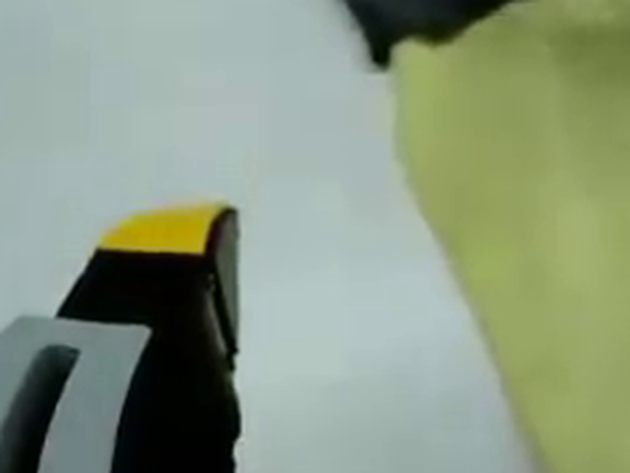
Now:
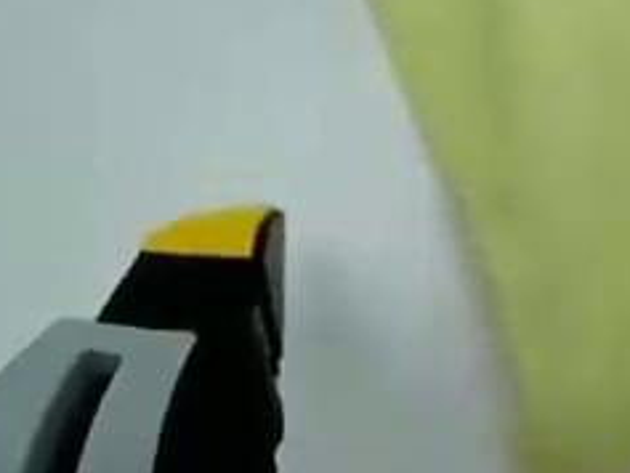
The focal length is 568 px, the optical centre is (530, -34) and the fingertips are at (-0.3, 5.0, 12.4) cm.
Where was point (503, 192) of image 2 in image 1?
[548, 365]
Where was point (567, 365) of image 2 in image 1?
out of view
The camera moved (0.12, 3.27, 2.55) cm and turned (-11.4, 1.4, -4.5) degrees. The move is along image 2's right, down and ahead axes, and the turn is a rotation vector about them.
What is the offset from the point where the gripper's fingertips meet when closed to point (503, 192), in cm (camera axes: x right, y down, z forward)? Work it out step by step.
In image 1: (548, 365)
Lens distortion: too large to triangulate
Depth ≈ 15.1 cm
Right of the camera ≈ -0.8 cm
Down from the camera ≈ 6.4 cm
Offset = (right, down, depth) - fingertips = (-0.8, 6.4, 15.1) - (-0.3, 5.0, 12.4) = (-0.5, 1.4, 2.7) cm
Between the fingers? no
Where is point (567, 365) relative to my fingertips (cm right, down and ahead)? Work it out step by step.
In image 1: out of view, so can't triangulate
Depth ≈ 12.2 cm
Right of the camera ≈ 1.0 cm
Down from the camera ≈ 10.5 cm
Offset = (right, down, depth) - fingertips = (1.0, 10.5, 12.2) - (-0.3, 5.0, 12.4) = (1.3, 5.5, -0.2) cm
Between the fingers? no
